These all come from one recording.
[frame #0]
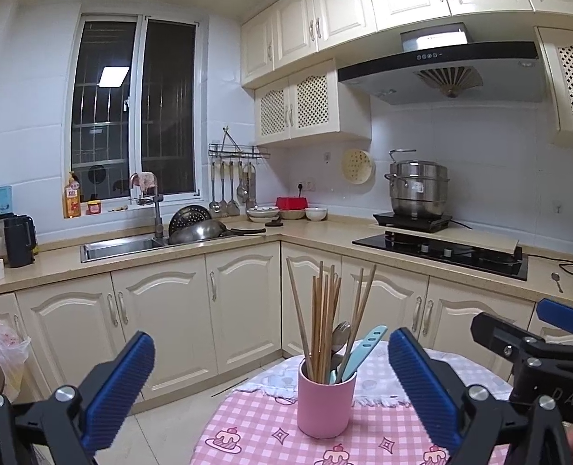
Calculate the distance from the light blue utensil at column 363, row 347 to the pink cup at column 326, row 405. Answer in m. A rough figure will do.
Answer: About 0.1 metres.
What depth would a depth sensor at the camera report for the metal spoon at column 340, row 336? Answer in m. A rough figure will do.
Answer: Around 0.4 metres.
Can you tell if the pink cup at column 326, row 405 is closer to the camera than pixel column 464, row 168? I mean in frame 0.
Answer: yes
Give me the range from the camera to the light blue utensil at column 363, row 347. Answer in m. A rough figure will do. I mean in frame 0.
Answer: Estimated at 0.4 metres.
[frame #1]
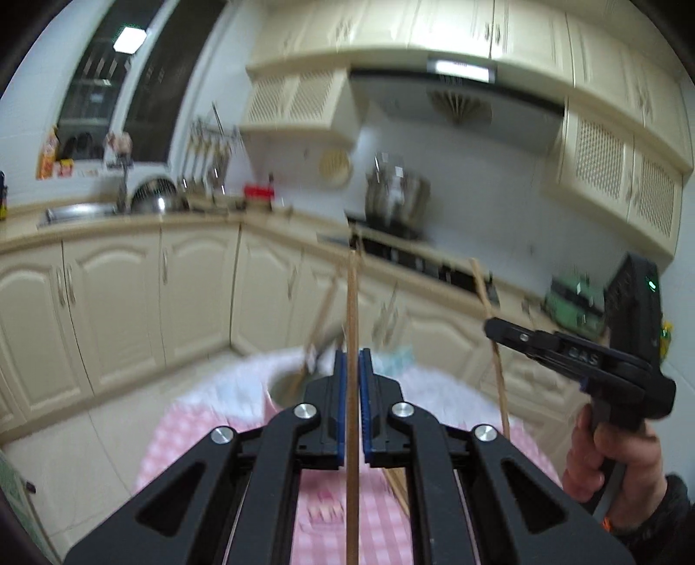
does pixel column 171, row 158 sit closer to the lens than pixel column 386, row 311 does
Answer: no
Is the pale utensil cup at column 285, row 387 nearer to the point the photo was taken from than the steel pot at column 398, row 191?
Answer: yes
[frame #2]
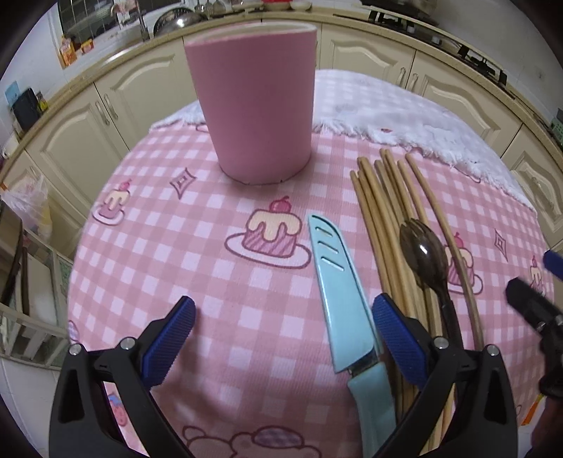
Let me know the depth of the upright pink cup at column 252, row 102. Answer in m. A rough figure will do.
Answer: Around 0.1 metres.
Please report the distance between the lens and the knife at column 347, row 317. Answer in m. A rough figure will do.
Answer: Roughly 0.1 metres.
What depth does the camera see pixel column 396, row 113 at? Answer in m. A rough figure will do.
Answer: It's 0.2 metres away.
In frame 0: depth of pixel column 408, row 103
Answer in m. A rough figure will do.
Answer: 1.4 metres or so.
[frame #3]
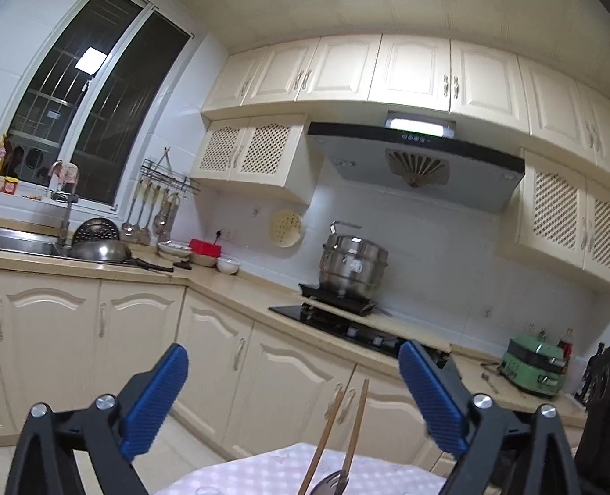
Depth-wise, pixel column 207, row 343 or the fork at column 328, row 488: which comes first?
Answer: The fork at column 328, row 488 is nearer.
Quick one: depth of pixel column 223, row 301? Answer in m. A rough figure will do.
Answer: Depth: 1.0 metres.
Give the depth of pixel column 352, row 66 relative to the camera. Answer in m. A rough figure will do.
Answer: Depth: 1.1 metres.
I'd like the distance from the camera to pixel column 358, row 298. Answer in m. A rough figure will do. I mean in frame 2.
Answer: Roughly 0.1 metres.
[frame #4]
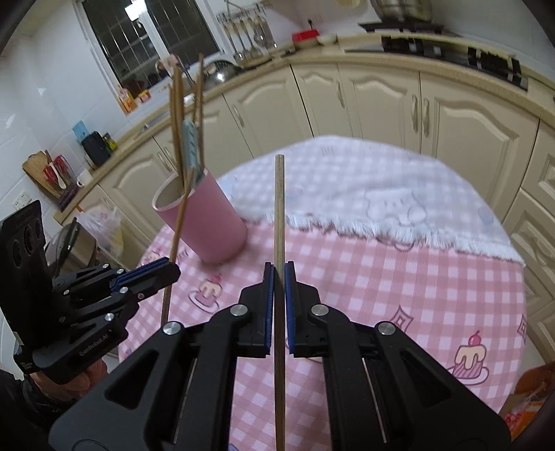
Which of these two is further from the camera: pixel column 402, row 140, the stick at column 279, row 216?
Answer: Pixel column 402, row 140 is the more distant one.
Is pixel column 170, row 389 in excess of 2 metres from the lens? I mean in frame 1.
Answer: no
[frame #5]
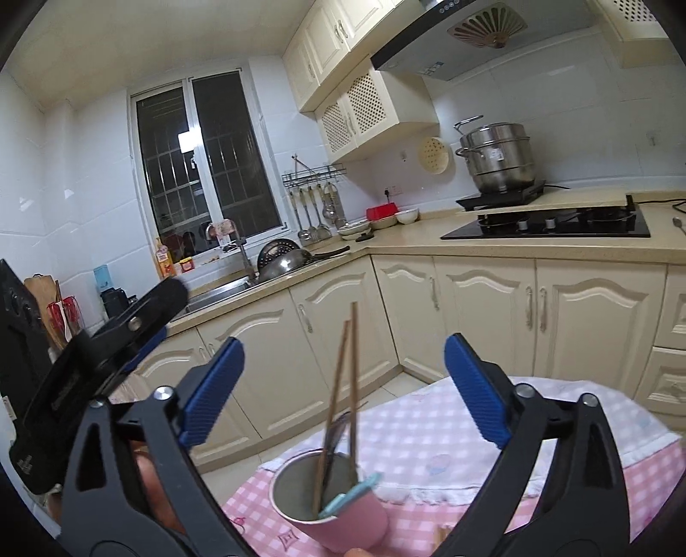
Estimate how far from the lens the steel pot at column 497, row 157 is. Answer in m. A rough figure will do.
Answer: Estimated at 0.8 metres.
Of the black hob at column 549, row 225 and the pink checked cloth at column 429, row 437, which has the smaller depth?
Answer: That would be the pink checked cloth.
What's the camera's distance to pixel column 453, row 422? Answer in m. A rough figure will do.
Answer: About 0.3 metres from the camera.
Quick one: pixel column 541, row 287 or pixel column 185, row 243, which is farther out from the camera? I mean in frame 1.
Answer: Looks like pixel column 541, row 287.
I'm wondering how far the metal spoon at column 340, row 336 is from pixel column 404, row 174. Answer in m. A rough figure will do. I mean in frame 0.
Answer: It's about 1.0 metres.
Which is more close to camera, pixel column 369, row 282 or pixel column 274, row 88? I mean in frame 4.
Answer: I'd say pixel column 369, row 282.
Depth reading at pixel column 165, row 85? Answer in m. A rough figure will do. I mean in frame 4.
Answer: Estimated at 1.2 metres.
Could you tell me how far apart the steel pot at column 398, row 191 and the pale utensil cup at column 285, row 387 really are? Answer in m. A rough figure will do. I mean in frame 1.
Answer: My estimate is 1.0 metres.
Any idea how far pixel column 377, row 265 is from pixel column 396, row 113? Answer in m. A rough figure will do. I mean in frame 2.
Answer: Best guess: 0.2 metres.
